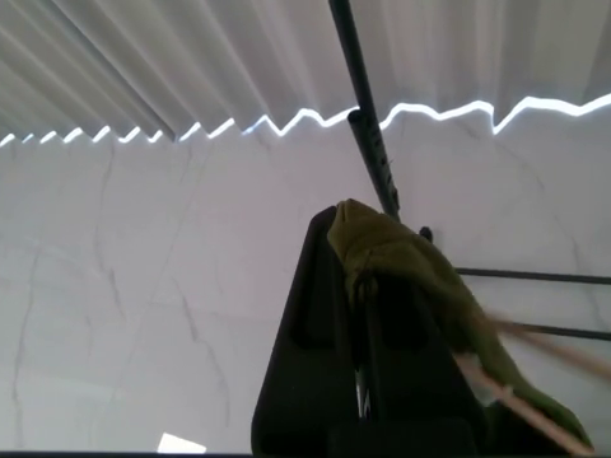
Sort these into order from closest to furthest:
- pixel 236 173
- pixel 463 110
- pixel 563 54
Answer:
pixel 563 54
pixel 463 110
pixel 236 173

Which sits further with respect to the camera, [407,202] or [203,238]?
[203,238]

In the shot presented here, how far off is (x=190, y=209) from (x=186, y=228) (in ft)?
0.28

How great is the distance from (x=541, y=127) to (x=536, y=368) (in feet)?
2.44

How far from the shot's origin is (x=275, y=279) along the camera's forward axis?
135.6 centimetres

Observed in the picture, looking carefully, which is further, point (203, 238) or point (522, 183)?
point (203, 238)

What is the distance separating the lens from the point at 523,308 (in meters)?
1.07

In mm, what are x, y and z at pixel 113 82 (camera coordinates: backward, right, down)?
(-1626, -759, -583)

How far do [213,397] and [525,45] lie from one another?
136.8 cm

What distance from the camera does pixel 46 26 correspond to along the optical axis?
4.734 ft

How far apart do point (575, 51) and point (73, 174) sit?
203.2 cm

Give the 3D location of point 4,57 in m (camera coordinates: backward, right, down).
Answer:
(-1.652, -1.218, -0.693)

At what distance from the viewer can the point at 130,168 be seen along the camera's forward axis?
183.4 centimetres

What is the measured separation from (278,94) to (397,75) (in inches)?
17.80

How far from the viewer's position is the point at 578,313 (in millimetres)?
1026

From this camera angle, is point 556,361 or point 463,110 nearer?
point 556,361

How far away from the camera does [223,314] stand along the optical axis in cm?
135.7

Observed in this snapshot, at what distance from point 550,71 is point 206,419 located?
1.46 metres

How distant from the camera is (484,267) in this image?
1158mm

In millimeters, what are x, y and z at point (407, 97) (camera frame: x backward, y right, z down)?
(-1464, 364, -469)

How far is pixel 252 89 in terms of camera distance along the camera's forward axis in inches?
61.51

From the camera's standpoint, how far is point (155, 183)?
1.74 metres

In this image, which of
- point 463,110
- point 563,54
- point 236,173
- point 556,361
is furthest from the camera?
point 236,173
